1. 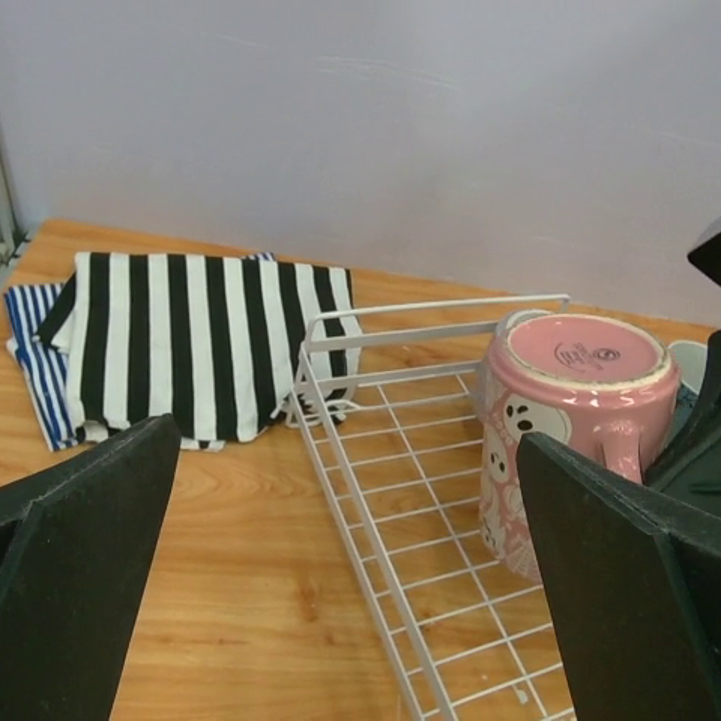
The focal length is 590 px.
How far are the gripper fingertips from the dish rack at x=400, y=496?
Approximately 382 mm
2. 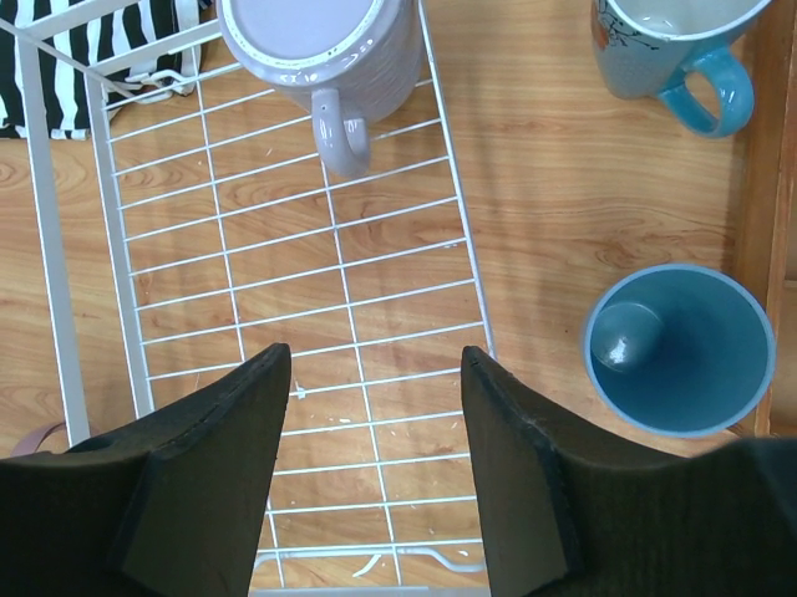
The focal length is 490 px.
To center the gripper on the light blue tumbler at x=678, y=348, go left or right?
Right
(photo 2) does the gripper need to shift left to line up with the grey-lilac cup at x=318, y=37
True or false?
True
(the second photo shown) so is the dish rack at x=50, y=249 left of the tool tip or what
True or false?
True
